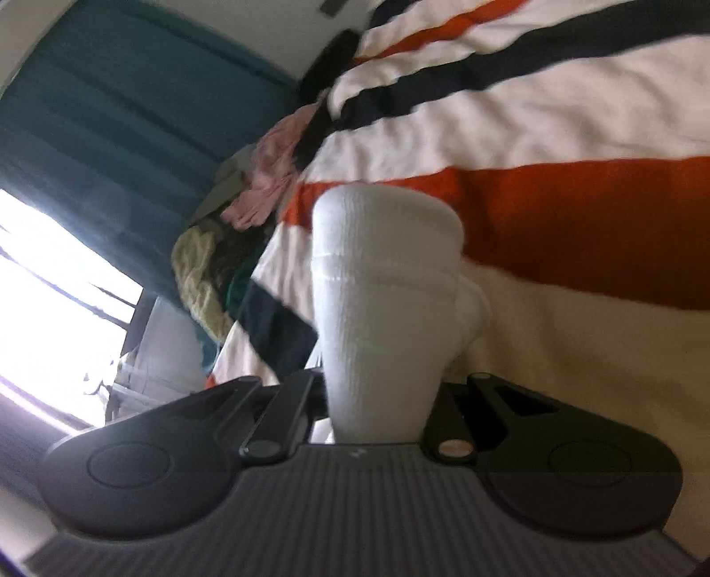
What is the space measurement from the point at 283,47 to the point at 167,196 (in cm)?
101.1

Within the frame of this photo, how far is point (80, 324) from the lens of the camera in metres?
1.418

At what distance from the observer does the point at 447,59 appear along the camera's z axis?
371 mm

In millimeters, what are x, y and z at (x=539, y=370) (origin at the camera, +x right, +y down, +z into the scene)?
(94, 49, 152)

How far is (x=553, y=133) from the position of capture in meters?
0.197

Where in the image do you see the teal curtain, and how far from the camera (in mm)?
(111, 111), 1218 mm

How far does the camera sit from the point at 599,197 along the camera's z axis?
0.503 feet

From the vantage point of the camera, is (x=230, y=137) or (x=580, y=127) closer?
(x=580, y=127)

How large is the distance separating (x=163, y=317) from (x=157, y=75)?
1.349 meters

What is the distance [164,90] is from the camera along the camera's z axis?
4.444 feet

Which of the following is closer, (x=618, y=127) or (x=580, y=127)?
(x=618, y=127)

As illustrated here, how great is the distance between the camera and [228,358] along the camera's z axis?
1.814 ft

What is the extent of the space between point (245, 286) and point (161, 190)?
30.86 inches

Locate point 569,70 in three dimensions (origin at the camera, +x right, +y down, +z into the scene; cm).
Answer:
(17.0, -17.0, 19.1)

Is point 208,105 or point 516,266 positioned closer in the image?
point 516,266

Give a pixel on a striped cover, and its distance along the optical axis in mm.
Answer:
(554, 132), 195 mm

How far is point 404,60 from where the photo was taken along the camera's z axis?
0.467 m

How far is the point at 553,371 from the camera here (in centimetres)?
14.6

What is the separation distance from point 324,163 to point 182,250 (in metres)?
1.120
